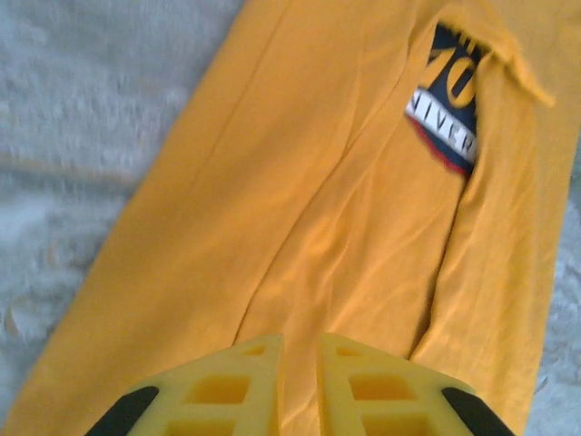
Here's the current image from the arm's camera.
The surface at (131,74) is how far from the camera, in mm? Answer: 142
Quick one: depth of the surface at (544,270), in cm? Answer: 27.0
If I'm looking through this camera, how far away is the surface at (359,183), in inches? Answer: 7.2
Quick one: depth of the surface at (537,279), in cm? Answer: 26.7
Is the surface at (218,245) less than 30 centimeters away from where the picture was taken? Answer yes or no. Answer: yes
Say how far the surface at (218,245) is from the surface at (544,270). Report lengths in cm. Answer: 25.3
